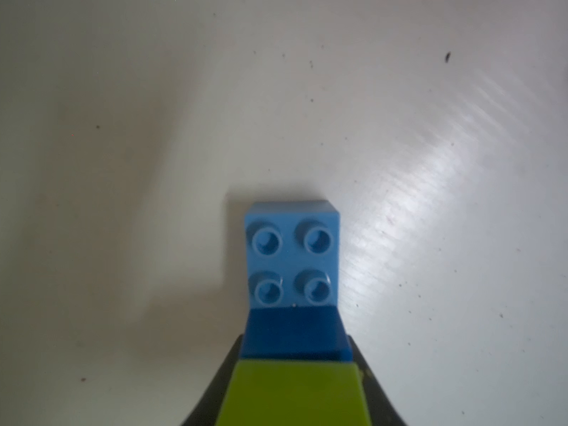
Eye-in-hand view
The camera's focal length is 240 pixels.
Prompt: How far does the camera sit from the point at <126, 185>?
Response: 9.4 centimeters

Prompt: When you look at this picture and think about how far things are from the camera, which would you say is nearer, the point at <70, 367> or the point at <247, 360>?
Response: the point at <247, 360>

Prompt: Quick check: how far is the point at <70, 367> from the point at <126, 185>?
Response: 8.5 centimeters

Prompt: Need depth of the point at <273, 272> from the camera.
Response: 8.4 centimeters

